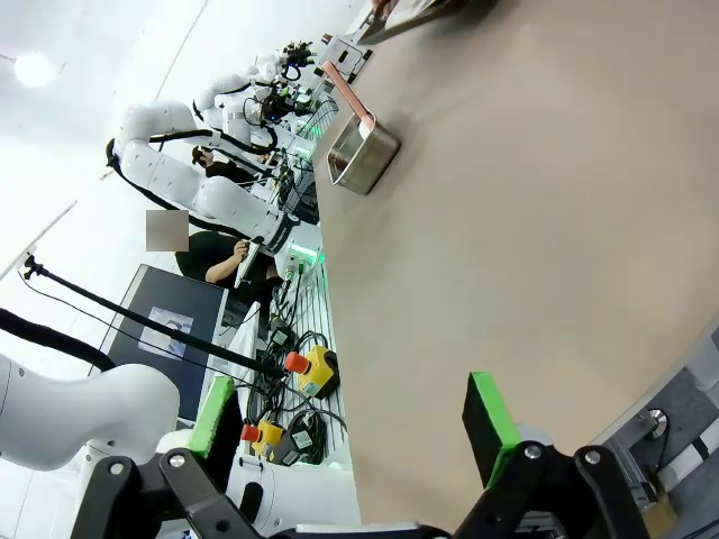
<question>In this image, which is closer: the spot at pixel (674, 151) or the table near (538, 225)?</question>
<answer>The spot at pixel (674, 151)</answer>
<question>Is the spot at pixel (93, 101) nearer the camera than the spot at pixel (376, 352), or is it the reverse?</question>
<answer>The spot at pixel (376, 352)</answer>
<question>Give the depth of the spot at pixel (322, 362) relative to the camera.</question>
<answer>78.5 cm</answer>
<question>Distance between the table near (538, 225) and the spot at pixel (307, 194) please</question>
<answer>212.0 cm</answer>
